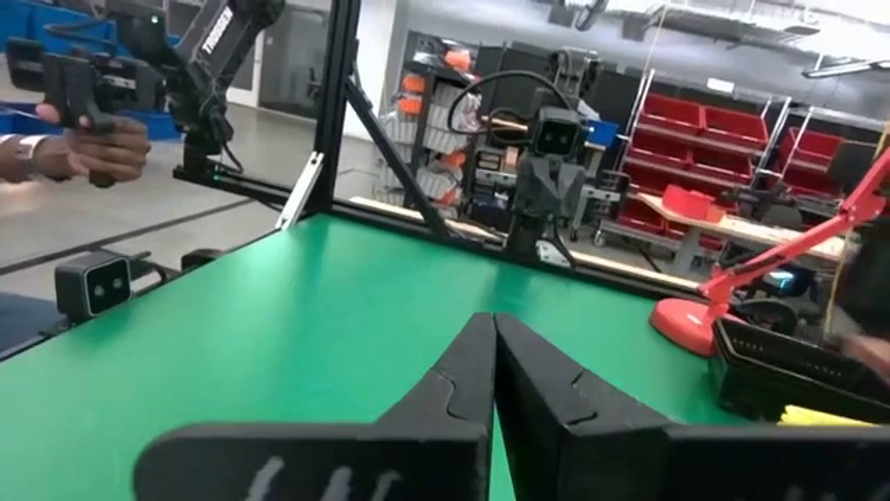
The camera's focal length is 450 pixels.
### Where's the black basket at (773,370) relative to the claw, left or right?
Right.

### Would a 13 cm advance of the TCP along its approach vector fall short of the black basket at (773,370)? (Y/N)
Y.

